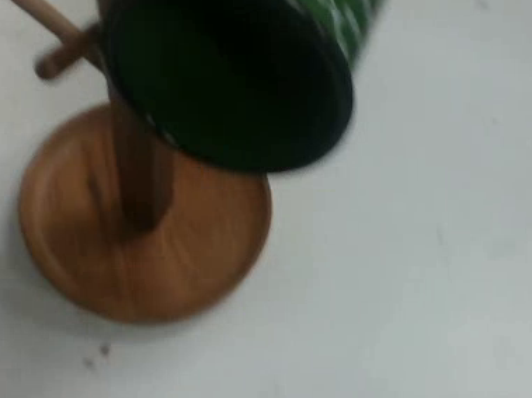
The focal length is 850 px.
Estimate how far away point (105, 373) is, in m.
0.485
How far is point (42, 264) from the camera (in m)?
0.491
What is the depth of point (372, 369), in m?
0.503
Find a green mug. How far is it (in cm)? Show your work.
Position in the image: (232, 48)
Opposite edges: (104, 58), (357, 58)
Size in pixels = 357 - 104 = 253 px
Physical size ≈ 8.9 cm
Depth = focal length · physical size / size in pixels = 850 · 8.9 / 253 = 29.9 cm
